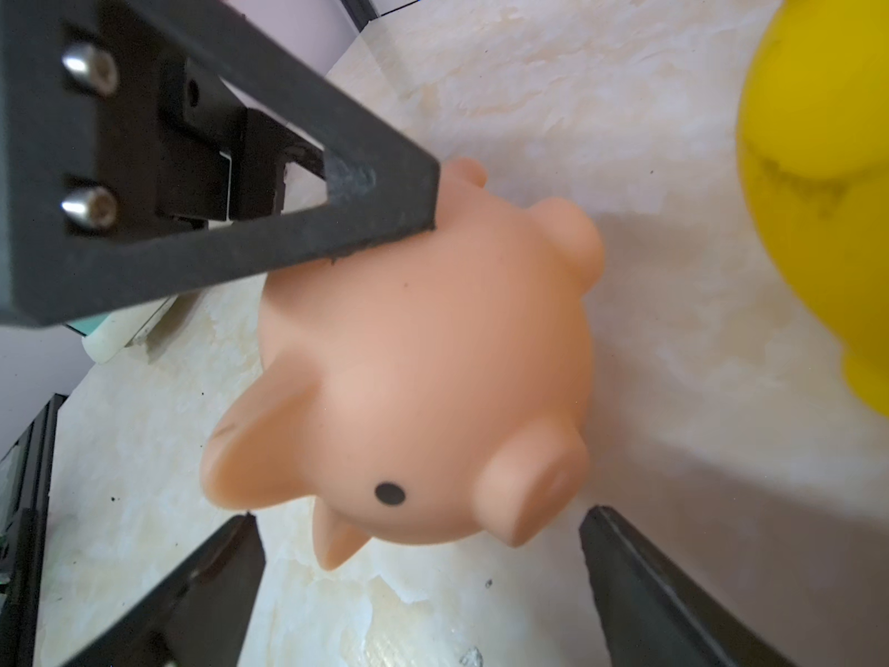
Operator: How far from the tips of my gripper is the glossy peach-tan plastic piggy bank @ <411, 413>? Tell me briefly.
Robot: roughly 36 mm
